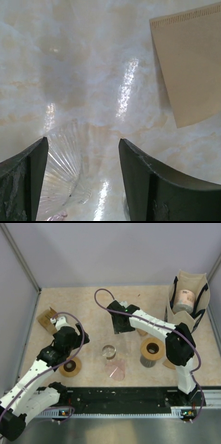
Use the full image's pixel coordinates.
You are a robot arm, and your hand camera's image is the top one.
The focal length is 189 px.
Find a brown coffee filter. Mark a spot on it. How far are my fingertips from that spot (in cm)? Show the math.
Where the fingertips would meet: pixel (83, 142), depth ~ 14.9 cm
Brown coffee filter: pixel (203, 57), depth ~ 18.6 cm
Forward = object depth - fingertip depth = 18.6 - 14.9 = 3.7 cm
Right of the fingertips ~ 11.9 cm
Down from the fingertips ~ -7.9 cm
Total distance = sqrt(forward**2 + right**2 + down**2) = sqrt(3.7**2 + 11.9**2 + (-7.9)**2) = 14.8 cm
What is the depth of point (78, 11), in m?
0.182
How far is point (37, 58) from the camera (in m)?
0.196
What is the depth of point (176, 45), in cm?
19.1
